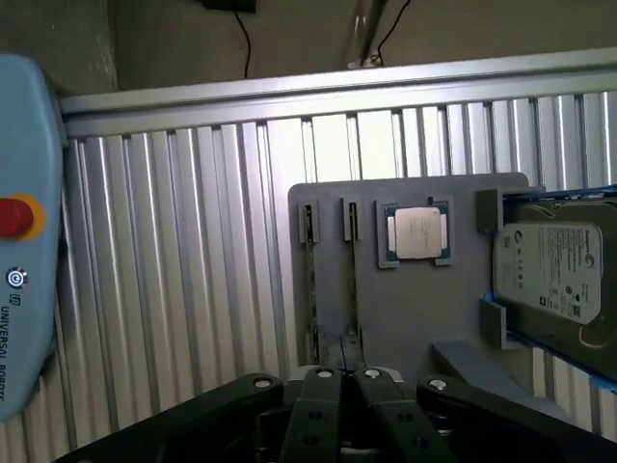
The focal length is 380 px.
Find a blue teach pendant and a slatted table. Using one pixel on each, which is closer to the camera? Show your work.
Blue teach pendant: at (24, 240), depth ≈ 29.5 cm
Slatted table: at (194, 290), depth ≈ 34.0 cm
Comparison: 29.5 < 34.0
Closer to the camera: blue teach pendant
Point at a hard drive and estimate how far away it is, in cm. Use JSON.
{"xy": [555, 269], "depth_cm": 24.2}
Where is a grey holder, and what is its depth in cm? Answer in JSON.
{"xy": [425, 319], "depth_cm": 33.1}
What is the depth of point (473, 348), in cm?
31.1
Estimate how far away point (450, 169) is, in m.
0.34
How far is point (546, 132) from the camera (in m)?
0.33
